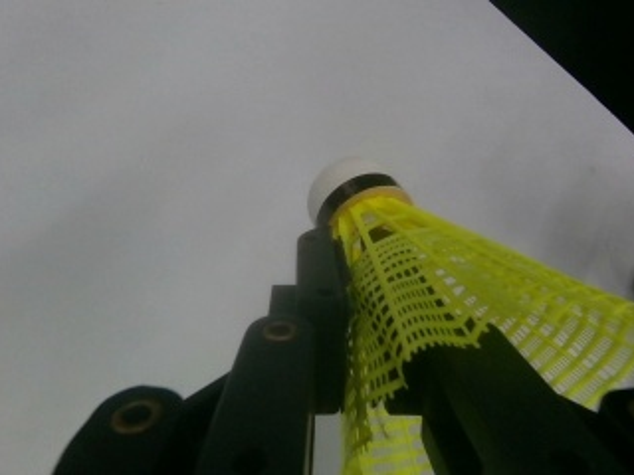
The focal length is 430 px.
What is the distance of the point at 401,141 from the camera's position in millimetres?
312

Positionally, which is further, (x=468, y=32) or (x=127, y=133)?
(x=468, y=32)

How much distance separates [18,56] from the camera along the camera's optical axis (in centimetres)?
23.5

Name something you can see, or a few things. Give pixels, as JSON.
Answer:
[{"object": "yellow mesh skirt", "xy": [438, 305]}]

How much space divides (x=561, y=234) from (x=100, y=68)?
34.2cm

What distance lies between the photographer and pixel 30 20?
24.5 centimetres

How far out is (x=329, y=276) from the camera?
86mm

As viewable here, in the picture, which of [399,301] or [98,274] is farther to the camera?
[98,274]

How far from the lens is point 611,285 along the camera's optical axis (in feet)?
1.092

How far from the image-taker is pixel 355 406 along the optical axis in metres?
0.079

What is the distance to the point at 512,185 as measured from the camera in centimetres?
33.4

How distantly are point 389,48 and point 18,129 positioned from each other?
26.3cm

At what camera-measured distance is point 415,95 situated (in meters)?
0.333

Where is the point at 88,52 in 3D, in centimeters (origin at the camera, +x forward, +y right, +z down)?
(25.1, -13.7, -11.1)

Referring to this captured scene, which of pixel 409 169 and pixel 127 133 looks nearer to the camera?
pixel 127 133

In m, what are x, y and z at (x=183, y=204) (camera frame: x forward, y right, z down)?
(0.238, -0.075, -0.018)

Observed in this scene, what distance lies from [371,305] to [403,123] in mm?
261

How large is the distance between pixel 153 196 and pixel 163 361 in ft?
0.290
